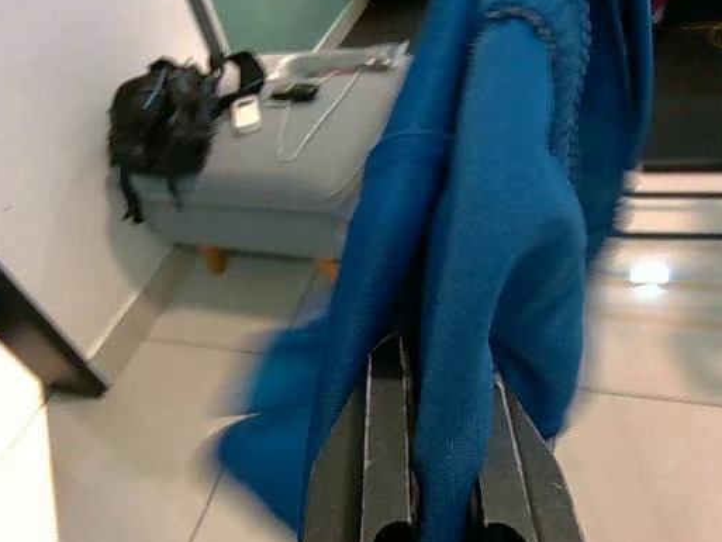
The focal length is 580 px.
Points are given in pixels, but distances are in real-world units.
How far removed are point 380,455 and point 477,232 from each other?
0.034 m

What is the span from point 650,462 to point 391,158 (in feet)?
3.005

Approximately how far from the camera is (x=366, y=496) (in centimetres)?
6.6

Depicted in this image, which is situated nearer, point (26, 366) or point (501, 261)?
point (501, 261)

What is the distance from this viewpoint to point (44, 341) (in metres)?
1.058

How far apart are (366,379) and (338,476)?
0.059ft

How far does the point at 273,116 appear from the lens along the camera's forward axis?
1096 mm

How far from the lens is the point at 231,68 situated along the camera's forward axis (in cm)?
120.8

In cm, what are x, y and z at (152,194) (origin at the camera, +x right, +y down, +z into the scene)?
(-39.3, -14.4, 109.7)

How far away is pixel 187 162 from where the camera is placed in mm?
1013

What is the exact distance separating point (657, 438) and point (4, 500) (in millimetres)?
1121

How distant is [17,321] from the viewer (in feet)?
3.347

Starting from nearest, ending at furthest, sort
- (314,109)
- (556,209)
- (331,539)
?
(331,539) → (556,209) → (314,109)

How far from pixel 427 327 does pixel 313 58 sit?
1.267 metres

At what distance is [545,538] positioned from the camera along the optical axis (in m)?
0.063

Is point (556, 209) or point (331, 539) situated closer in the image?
point (331, 539)

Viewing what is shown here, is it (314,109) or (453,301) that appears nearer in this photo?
(453,301)

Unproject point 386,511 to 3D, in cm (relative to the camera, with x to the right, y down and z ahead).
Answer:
(0.3, 2.7, 6.4)

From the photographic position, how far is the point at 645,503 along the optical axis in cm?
81.4

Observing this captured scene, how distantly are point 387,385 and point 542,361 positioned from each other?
46 mm

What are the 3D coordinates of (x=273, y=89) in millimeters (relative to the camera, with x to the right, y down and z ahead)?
(-175, -367, 1170)

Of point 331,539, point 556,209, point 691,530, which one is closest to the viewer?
point 331,539

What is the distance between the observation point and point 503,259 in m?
0.083
